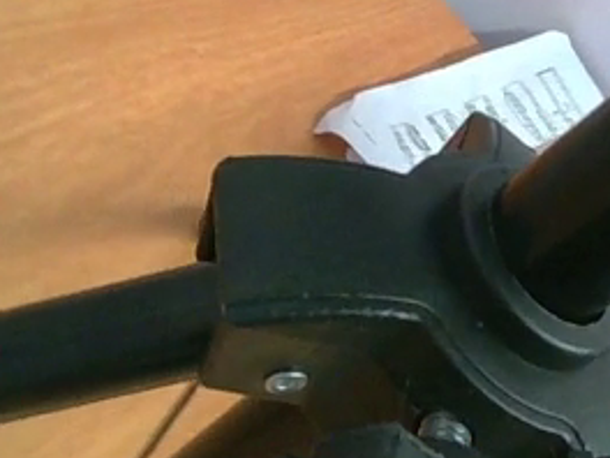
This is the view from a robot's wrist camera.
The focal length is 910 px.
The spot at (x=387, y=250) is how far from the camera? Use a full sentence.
The camera's distance to the spot at (x=387, y=250) comes out to 0.105 metres.
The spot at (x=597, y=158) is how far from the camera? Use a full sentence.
The camera's distance to the spot at (x=597, y=158) comes out to 0.093 metres.
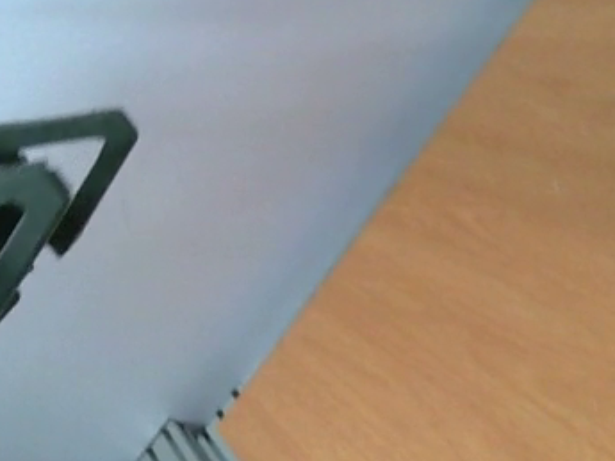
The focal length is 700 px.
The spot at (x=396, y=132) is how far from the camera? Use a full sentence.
The camera's distance to the spot at (x=396, y=132) comes out to 0.856 metres.
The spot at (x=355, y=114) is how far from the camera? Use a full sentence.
The camera's distance to the spot at (x=355, y=114) comes out to 0.826 metres.
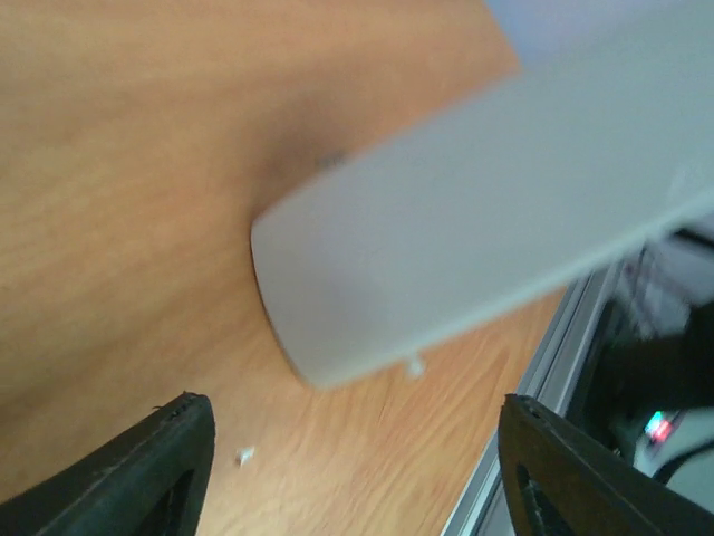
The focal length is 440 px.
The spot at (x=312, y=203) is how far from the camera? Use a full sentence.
The camera's distance to the spot at (x=312, y=203) comes out to 0.173 metres.
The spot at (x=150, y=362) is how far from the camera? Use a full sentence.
The camera's distance to the spot at (x=150, y=362) comes out to 0.158 metres.
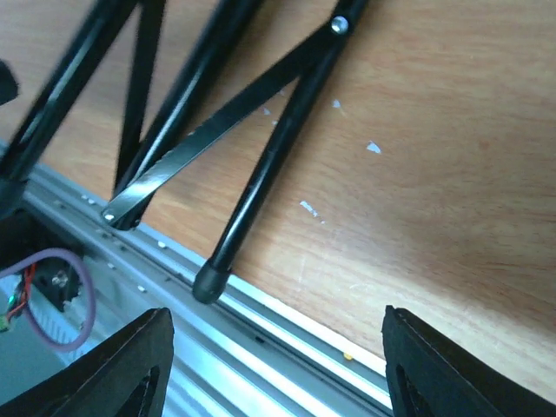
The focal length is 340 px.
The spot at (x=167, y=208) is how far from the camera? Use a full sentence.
The camera's distance to the spot at (x=167, y=208) comes out to 0.247 metres.
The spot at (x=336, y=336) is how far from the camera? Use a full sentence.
The camera's distance to the spot at (x=336, y=336) comes out to 0.177 metres.
